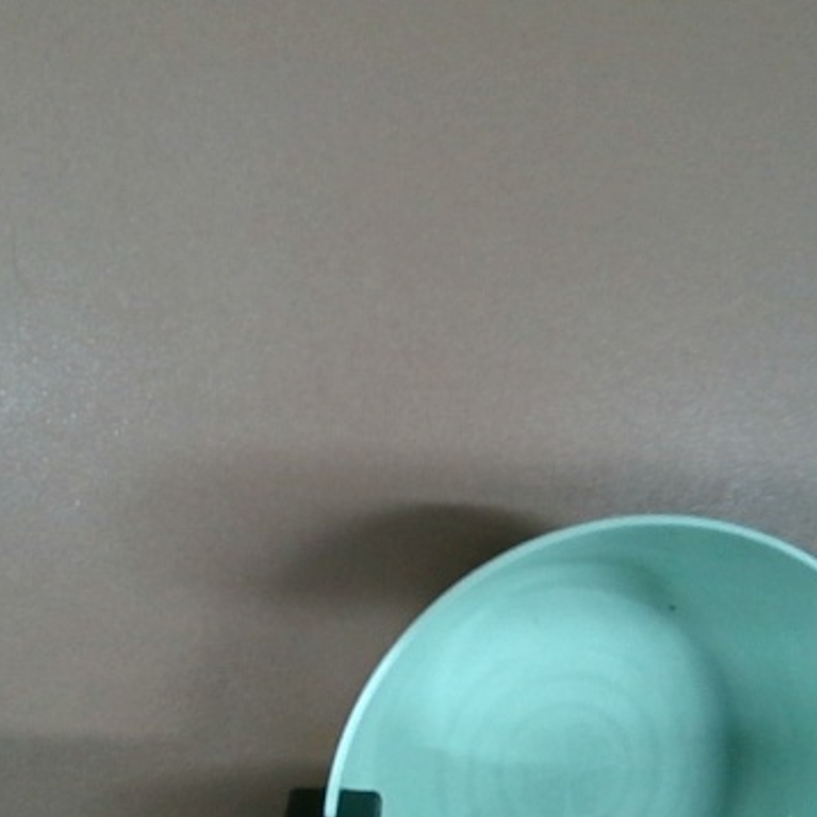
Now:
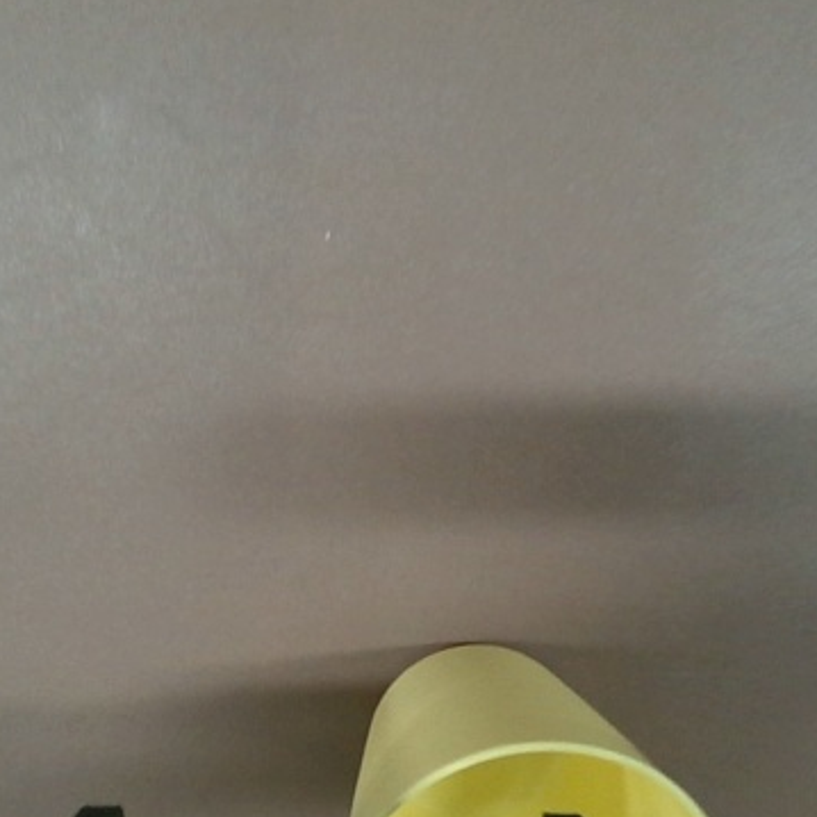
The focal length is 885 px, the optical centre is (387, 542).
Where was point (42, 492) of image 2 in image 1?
out of view
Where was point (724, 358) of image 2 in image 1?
out of view
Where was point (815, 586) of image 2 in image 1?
out of view
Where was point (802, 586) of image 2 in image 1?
out of view
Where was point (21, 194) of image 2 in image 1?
out of view
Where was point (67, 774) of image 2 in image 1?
out of view
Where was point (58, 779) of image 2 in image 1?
out of view
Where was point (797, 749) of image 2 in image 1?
out of view
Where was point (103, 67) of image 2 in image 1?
out of view
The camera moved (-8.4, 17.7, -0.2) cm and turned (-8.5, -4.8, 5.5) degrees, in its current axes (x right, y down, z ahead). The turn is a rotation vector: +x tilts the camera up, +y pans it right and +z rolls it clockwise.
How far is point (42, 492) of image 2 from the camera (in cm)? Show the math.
In image 1: out of view, so can't triangulate
Estimated depth ≈ 22.1 cm
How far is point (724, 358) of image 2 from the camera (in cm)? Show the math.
In image 1: out of view, so can't triangulate
Estimated depth ≈ 22.4 cm
